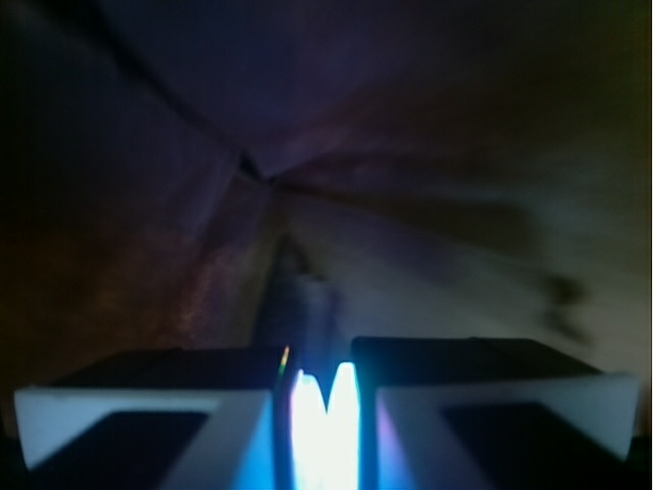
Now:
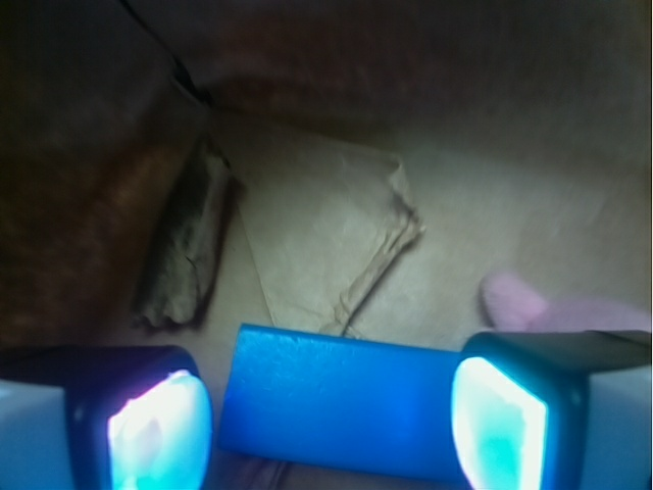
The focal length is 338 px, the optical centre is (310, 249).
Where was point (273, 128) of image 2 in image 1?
[368, 222]
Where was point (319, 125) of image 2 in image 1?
[425, 216]
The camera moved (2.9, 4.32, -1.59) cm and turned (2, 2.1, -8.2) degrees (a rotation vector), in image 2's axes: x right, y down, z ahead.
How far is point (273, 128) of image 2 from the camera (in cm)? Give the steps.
Match in image 1: (368, 222)
Lens distortion: small
Without the rotation = (368, 222) rotated by (-2, -2.1, 8.2) degrees = (358, 242)
Parallax in y = 242 − 128 = 114 px
Pixels from centre = 242 − 249 = -7 px
Depth = (focal length × move down − pixels from centre × move ahead) / parallax = (338 × 4.32 − (-7) × (-1.59)) / 114 = (1460.16 − 11.13) / 114 = 1449.03 / 114 = 12.7 cm
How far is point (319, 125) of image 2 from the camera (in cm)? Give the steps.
Match in image 1: (425, 216)
Lens distortion: small
Without the rotation = (425, 216) rotated by (-2, -2.1, 8.2) degrees = (414, 244)
Parallax in y = 244 − 125 = 119 px
Pixels from centre = 244 − 249 = -5 px
Depth = (focal length × move down − pixels from centre × move ahead) / parallax = (338 × 4.32 − (-5) × (-1.59)) / 119 = (1460.16 − 7.95) / 119 = 1452.21 / 119 = 12.2 cm
